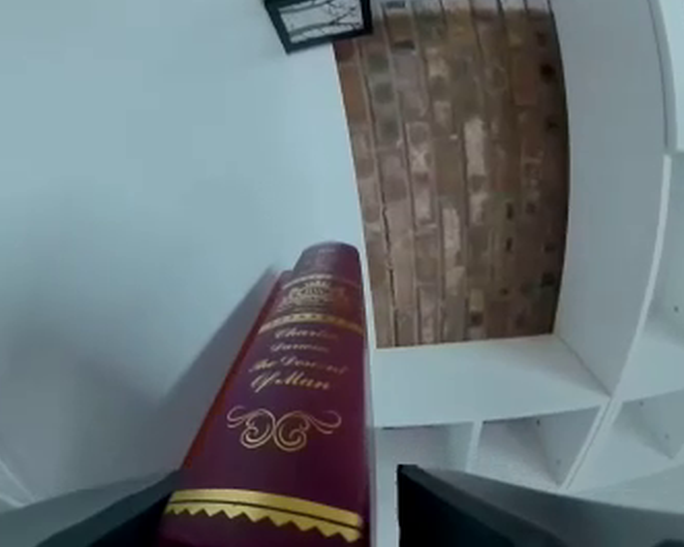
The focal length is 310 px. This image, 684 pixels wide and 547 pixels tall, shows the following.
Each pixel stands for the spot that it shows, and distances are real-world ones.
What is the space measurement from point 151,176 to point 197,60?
11.7 centimetres

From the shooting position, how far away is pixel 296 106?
489 mm

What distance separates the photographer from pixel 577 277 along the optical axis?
0.58m

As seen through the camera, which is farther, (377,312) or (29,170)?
(377,312)

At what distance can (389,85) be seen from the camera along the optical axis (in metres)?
0.60

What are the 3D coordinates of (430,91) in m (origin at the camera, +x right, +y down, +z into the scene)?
(0.183, -0.367, 0.598)

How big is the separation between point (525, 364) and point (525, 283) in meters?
0.21

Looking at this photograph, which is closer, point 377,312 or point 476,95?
point 476,95

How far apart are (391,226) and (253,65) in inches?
17.87

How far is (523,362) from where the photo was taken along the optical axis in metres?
0.60

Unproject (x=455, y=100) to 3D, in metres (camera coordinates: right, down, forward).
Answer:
(0.233, -0.353, 0.600)

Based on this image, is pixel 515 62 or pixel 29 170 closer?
pixel 29 170

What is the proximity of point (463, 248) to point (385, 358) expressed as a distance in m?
0.30

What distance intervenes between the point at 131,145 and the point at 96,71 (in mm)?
36

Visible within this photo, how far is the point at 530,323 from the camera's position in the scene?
74.9 centimetres

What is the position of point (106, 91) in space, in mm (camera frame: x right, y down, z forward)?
(-96, -82, 104)

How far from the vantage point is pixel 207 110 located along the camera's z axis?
195 mm

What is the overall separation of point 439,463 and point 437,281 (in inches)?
16.82

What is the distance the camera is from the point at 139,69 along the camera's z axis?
0.414ft

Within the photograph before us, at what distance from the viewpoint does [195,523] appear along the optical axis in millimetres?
51

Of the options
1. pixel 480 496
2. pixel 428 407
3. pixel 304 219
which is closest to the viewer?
pixel 480 496

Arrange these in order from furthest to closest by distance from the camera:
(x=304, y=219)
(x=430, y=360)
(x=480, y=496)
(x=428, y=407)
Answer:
(x=430, y=360) → (x=428, y=407) → (x=304, y=219) → (x=480, y=496)

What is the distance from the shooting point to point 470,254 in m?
0.70
